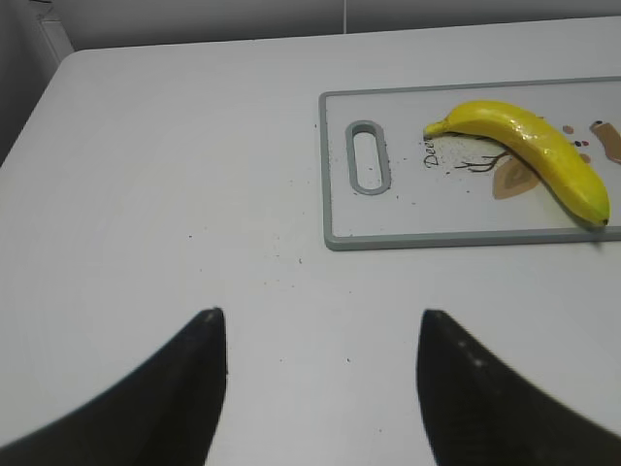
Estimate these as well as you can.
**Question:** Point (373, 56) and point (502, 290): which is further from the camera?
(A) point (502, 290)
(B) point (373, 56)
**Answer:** B

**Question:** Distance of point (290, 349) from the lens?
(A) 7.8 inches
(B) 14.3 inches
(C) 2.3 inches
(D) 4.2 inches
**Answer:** B

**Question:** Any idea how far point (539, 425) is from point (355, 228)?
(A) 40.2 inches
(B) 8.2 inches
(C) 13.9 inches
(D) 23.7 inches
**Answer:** C

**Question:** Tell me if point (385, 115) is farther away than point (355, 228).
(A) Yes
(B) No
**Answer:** A

